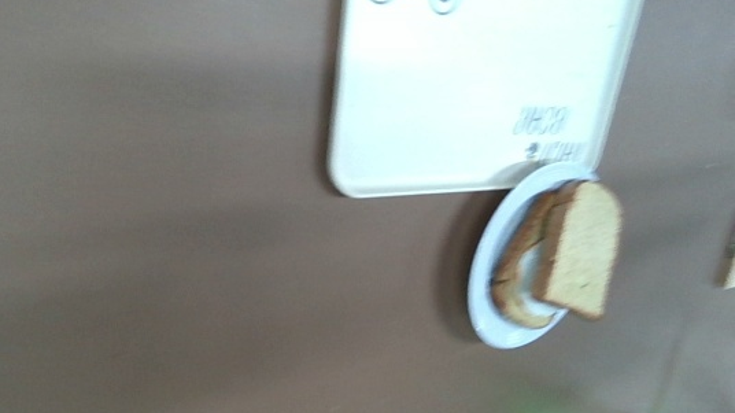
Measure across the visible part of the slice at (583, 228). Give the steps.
Actual size: about 13.7 cm
Endpoints: (567, 307), (593, 182)
Size in pixels = sqrt((593 - 567)^2 + (307 - 182)^2) = 128 px
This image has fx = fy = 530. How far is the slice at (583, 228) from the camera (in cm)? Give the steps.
Distance from the camera = focal length * actual size / size in pixels = 530 * 13.7 / 128 = 56.7 cm
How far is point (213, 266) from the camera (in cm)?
42.3
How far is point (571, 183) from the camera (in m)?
0.568
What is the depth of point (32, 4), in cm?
30.6
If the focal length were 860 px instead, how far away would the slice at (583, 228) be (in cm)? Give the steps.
Distance from the camera = focal length * actual size / size in pixels = 860 * 13.7 / 128 = 92.0 cm
